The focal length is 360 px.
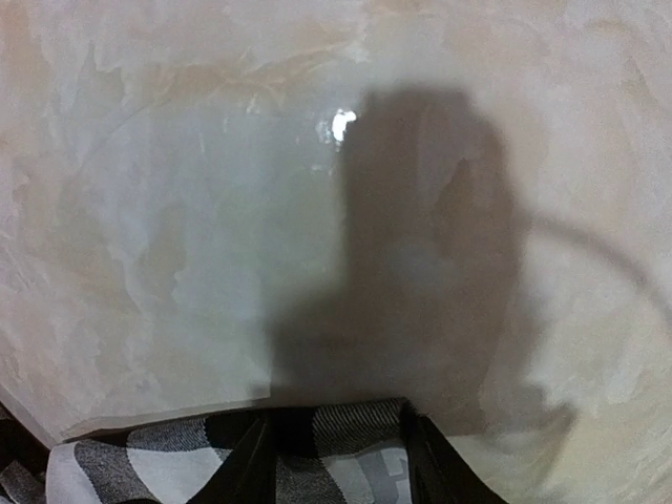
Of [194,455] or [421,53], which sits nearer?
[421,53]

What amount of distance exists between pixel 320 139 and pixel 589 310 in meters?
0.084

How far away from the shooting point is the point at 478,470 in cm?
9.9

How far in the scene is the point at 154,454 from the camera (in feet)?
0.321

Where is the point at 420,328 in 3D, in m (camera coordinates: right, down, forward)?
(0.021, 0.020, 0.087)

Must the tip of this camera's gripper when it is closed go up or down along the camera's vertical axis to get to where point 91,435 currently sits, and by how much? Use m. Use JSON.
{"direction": "down", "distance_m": 0.031}

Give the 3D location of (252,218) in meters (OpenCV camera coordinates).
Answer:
(-0.021, -0.008, 0.085)

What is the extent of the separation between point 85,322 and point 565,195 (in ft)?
0.497

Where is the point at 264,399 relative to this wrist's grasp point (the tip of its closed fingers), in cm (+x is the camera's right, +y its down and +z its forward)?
(-2.3, -0.8, 0.6)

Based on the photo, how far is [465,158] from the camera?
0.076 m

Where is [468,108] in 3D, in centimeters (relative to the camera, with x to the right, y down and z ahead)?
(3.0, -3.2, 7.3)

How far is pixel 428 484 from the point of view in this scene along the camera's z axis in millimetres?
71

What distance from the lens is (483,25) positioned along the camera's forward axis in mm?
67

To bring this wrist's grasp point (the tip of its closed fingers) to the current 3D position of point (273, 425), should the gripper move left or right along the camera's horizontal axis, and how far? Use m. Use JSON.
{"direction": "left", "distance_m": 0.019}

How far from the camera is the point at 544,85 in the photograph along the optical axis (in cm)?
6.9

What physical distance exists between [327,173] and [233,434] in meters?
0.080

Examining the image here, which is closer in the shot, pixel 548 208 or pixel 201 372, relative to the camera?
pixel 548 208

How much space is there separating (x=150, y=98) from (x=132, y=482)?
0.441 ft

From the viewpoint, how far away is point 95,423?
0.117m

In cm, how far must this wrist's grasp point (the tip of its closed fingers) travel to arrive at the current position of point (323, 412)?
0.9

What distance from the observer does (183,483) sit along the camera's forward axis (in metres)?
0.099

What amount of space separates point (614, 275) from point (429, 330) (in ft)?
0.180

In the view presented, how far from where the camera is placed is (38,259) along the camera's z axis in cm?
9.9

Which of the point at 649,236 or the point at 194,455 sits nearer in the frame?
the point at 649,236

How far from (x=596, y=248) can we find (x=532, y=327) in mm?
27
